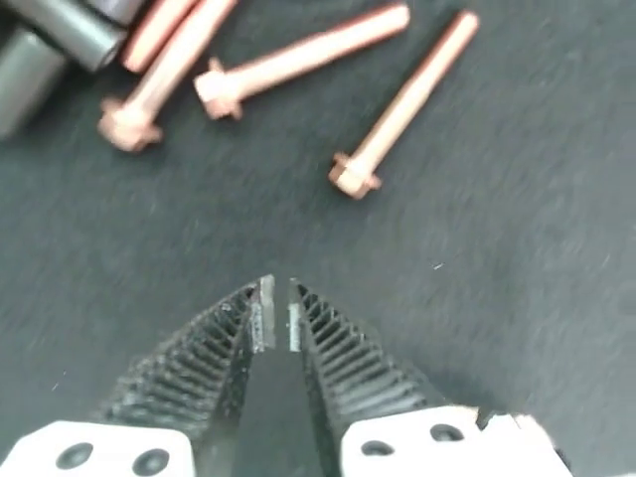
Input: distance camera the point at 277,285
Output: 0.183m
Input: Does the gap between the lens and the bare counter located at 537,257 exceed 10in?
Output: no
